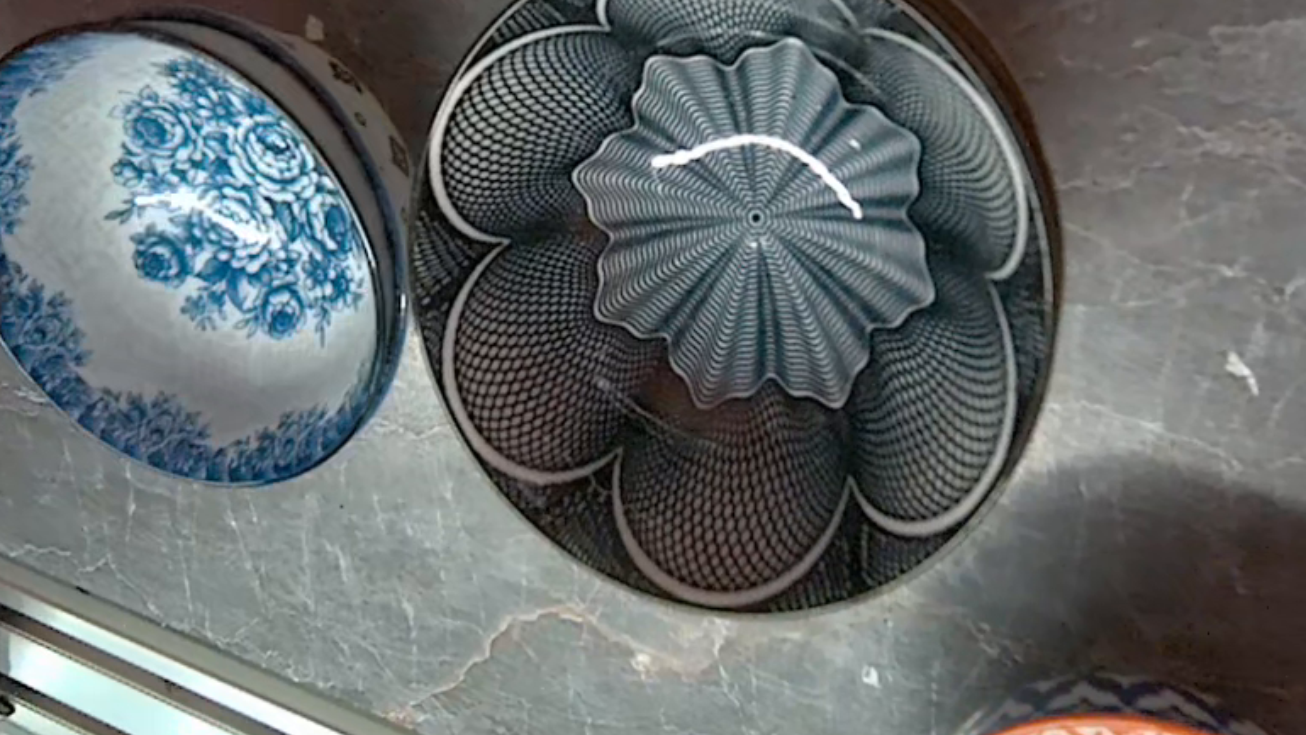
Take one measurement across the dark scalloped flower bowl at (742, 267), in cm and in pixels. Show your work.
Physical size ≈ 11.3 cm
Opposite edges: (416, 214), (1054, 326)
Size in pixels = √((1054 - 416)² + (326 - 214)²) = 648 px
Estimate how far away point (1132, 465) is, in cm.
28.3
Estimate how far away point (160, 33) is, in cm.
27.3
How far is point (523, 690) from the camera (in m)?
0.36
